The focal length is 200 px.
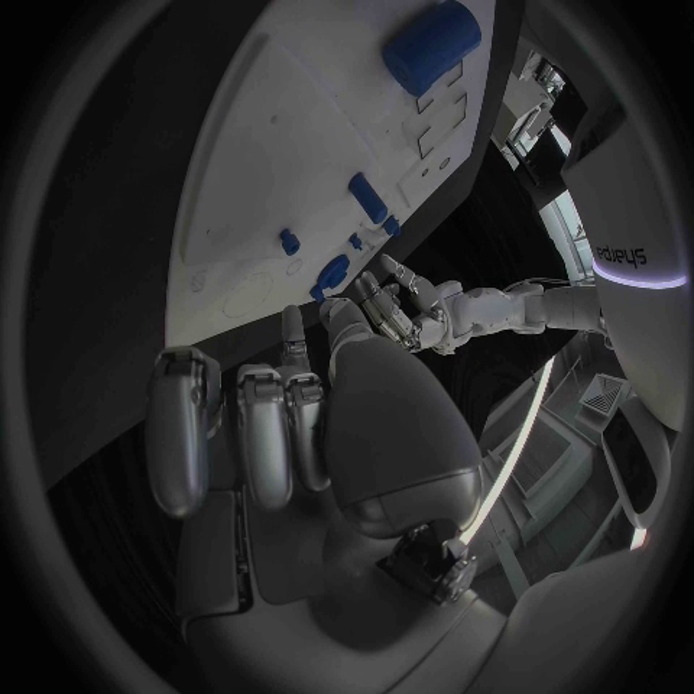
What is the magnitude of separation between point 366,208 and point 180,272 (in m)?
0.147

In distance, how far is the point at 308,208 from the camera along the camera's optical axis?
13.6cm

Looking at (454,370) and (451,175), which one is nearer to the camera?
(451,175)

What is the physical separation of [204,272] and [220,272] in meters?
0.015

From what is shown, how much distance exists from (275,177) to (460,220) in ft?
4.872

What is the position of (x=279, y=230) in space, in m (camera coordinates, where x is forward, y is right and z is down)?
(0.133, -0.047, -0.070)

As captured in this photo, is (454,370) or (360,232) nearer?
(360,232)

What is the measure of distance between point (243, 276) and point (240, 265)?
1.5cm

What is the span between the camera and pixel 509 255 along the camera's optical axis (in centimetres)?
108.4

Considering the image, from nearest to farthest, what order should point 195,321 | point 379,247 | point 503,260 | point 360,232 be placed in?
point 195,321, point 360,232, point 379,247, point 503,260

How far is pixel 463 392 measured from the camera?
1.223 meters

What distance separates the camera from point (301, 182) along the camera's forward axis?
110 millimetres

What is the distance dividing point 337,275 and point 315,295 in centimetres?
4.6

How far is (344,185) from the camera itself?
0.461 feet

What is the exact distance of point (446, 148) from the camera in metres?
0.190

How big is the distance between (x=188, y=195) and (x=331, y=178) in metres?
0.097

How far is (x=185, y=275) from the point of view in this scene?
4.28 inches

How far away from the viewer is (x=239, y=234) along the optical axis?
0.107 metres

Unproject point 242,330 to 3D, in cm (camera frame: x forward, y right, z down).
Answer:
(25.2, -13.9, -1.8)

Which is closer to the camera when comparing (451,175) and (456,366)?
(451,175)

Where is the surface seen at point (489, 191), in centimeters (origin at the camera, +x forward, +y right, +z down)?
(100.6, 107.2, -90.0)

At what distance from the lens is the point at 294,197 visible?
0.116 m

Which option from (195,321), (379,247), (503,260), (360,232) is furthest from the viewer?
(503,260)
